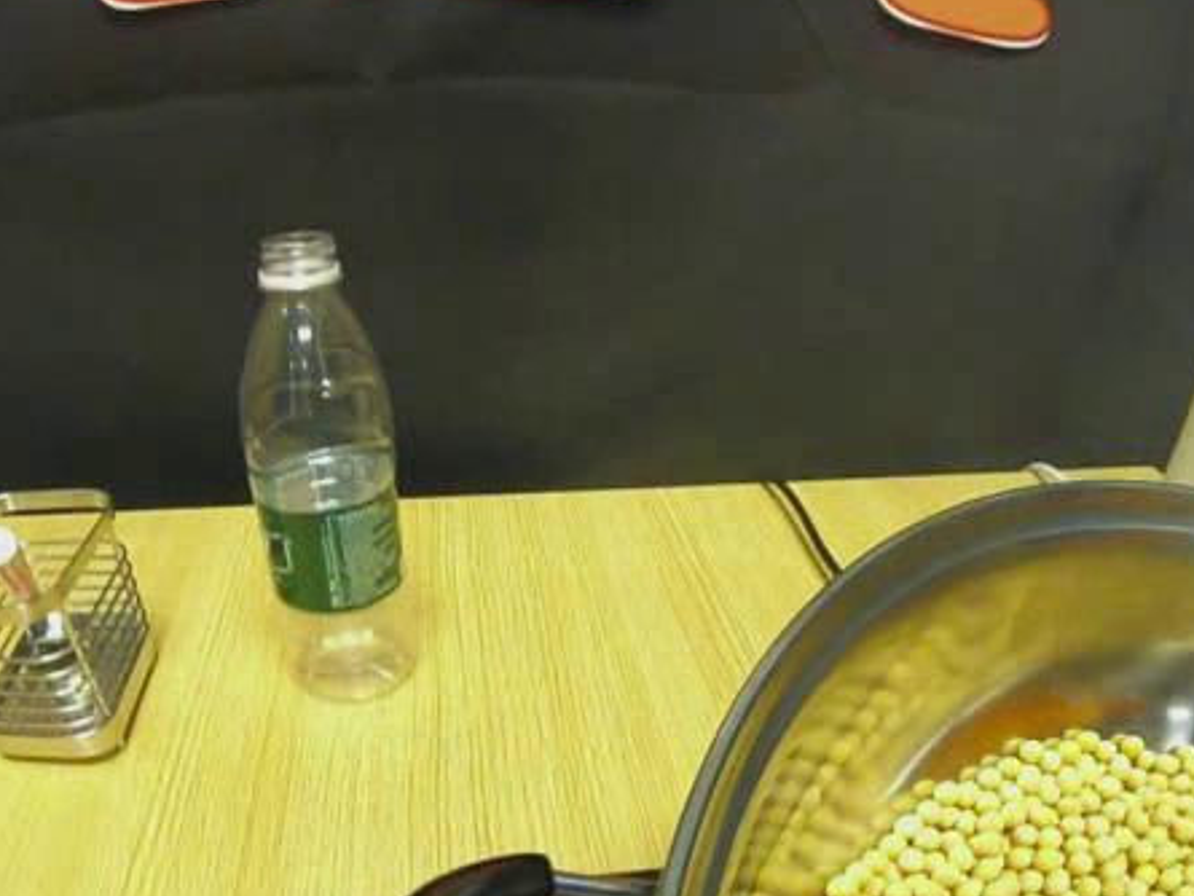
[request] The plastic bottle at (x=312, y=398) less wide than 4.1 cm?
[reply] Nope
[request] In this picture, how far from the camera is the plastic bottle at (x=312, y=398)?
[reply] I'd estimate 31.3 cm.
